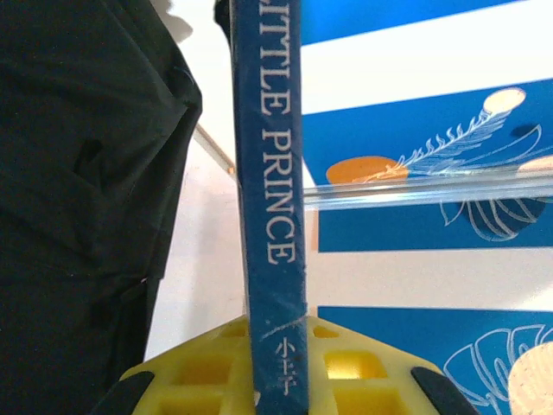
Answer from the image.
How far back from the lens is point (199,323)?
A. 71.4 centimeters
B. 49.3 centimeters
B
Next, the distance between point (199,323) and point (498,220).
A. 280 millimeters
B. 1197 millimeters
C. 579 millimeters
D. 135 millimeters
C
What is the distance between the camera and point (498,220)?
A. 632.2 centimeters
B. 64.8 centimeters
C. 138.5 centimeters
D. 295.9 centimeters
B
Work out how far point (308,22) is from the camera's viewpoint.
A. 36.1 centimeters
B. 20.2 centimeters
A
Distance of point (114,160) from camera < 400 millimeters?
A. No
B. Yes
B
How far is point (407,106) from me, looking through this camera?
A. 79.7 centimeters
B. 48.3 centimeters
B
